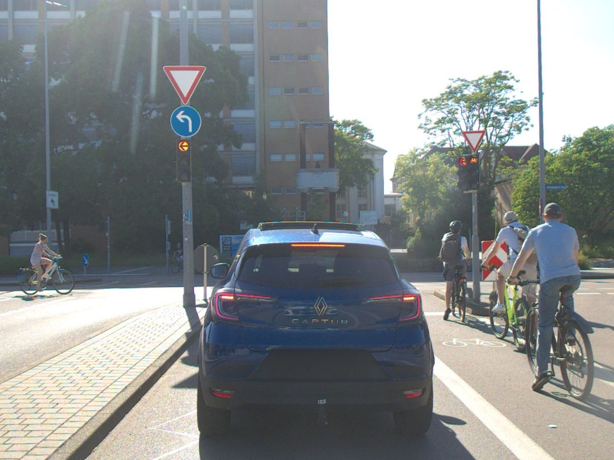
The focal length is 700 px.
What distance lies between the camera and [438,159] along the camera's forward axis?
3113 inches

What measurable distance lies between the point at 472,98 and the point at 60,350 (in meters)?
60.9

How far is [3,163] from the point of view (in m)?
49.4

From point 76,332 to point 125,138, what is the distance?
40.9 meters

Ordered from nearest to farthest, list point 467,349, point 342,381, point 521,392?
point 342,381 < point 521,392 < point 467,349

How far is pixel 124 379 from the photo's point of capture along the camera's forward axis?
22.2 feet

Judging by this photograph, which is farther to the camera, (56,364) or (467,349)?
(467,349)

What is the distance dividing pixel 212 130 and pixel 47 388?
50.6 metres

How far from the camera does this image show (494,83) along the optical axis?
65.5 metres

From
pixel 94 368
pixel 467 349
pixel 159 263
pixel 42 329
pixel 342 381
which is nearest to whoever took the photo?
pixel 342 381

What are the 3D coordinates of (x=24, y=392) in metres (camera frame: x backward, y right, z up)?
(-6.23, -2.51, -1.38)

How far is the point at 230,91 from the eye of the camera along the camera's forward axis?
55.5 m

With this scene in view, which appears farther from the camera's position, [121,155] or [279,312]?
[121,155]

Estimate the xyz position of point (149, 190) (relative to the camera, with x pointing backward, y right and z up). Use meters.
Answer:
(-51.54, -11.62, 2.75)

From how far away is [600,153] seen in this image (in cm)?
4334

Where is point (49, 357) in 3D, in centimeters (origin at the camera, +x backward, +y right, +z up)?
(-812, -299, -141)

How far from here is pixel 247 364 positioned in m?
4.78

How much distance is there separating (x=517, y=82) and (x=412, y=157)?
14266 millimetres

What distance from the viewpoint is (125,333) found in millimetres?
9958

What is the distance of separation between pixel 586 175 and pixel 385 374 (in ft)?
133

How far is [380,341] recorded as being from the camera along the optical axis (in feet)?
15.9

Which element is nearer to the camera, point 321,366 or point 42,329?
point 321,366

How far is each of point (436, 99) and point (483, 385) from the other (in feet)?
209
